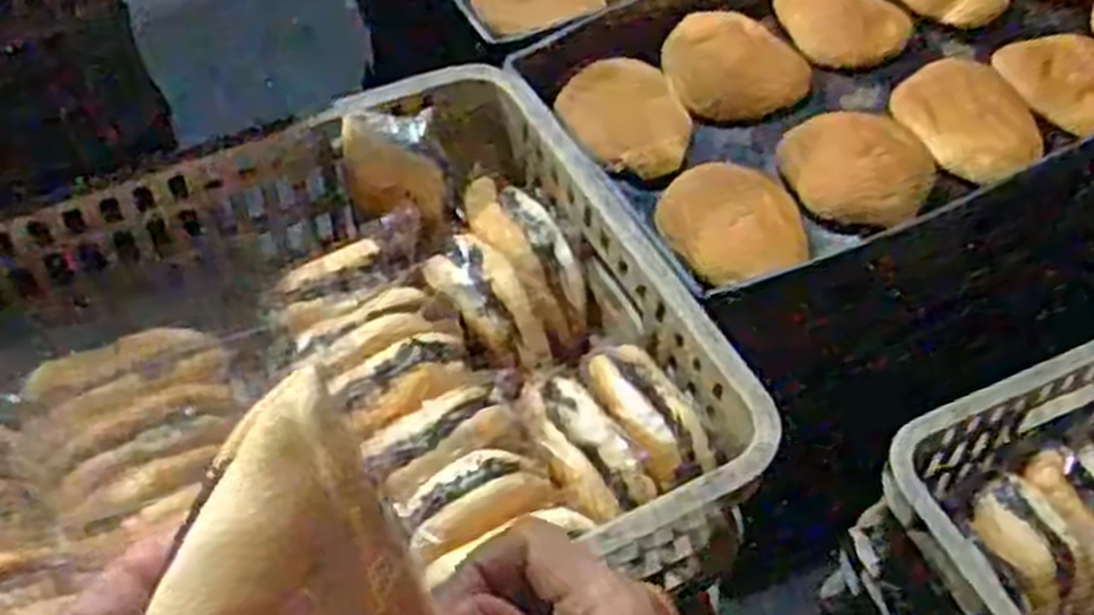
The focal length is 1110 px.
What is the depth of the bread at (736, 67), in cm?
114.4
